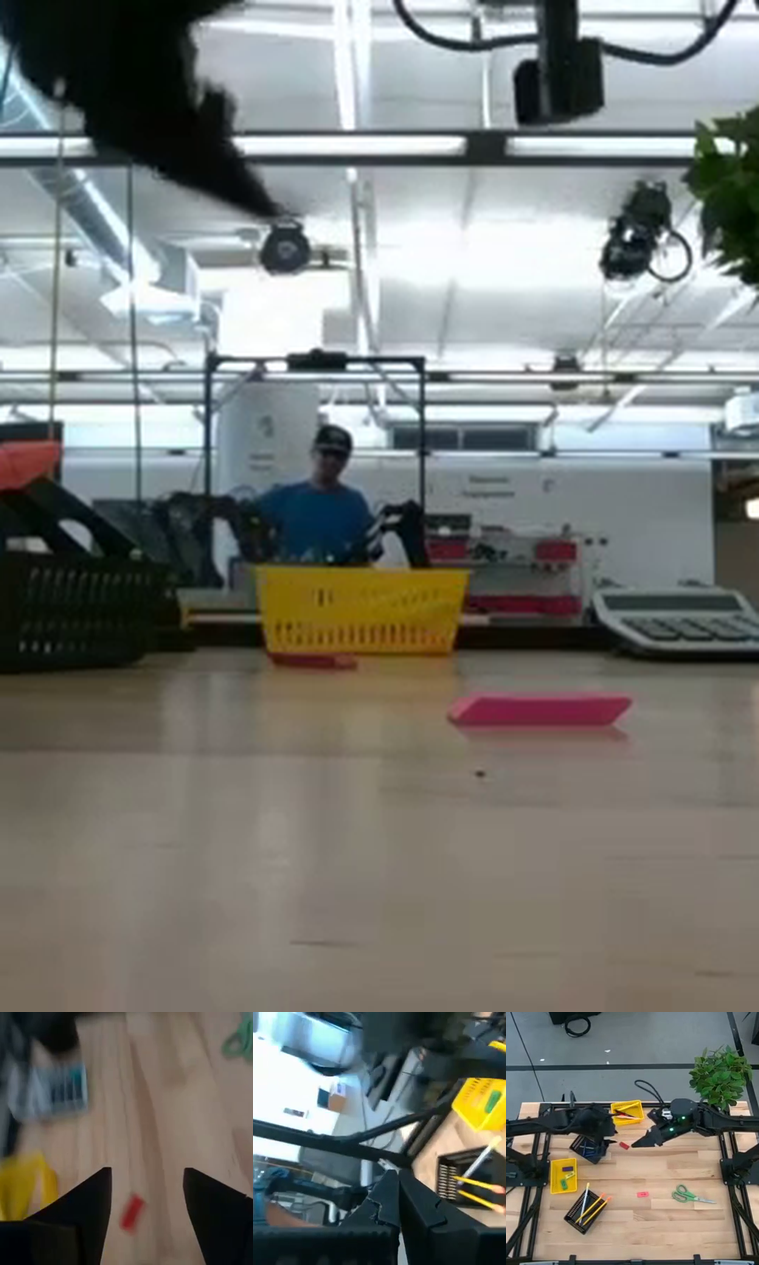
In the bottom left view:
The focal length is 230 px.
Operator: Horizontal alignment with the red eraser at pixel (131, 1212) requires moving which way, left or right?
1) left
2) right
Robot: 1) left
Operator: To point my fingers straight at the red eraser at pixel (131, 1212), up or down in my image?
1) up
2) down
Robot: 2) down
Operator: Where along the depth axis is the red eraser at pixel (131, 1212), counting from the camera?
1) 33 cm
2) 16 cm
Robot: 1) 33 cm
